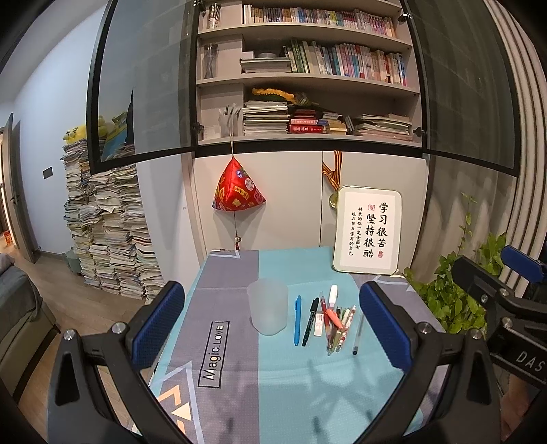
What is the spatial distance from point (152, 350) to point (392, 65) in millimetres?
1257

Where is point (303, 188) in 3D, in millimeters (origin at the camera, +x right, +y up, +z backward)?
(109, 138, -815)

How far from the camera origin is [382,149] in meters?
0.768

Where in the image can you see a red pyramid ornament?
(238, 191)

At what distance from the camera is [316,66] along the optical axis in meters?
0.757

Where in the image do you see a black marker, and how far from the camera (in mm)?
(310, 321), 391 mm

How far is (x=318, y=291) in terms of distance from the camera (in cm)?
48.8

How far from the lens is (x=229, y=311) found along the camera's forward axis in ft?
1.408

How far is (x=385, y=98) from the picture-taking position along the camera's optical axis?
35.56 inches

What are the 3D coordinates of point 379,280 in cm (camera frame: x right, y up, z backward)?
(28.0, -15.5, -49.9)

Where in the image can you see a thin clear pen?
(358, 333)

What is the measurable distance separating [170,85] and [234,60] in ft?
0.993

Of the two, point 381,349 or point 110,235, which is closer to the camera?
point 381,349

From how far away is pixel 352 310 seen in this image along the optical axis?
1.333ft

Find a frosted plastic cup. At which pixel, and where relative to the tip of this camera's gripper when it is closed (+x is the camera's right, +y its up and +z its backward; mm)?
[267, 306], offset (-13, -109, -214)

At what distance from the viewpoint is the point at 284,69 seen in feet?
2.282

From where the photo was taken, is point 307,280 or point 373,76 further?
point 373,76

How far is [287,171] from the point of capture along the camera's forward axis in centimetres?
79.2

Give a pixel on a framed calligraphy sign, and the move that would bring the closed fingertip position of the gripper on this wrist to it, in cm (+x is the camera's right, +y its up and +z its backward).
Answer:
(368, 231), offset (25.5, 1.3, -40.8)

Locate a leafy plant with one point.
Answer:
(455, 290)

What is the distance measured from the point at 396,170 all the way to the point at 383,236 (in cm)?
43.0

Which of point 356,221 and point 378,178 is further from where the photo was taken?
point 378,178

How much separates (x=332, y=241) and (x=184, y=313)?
0.682m
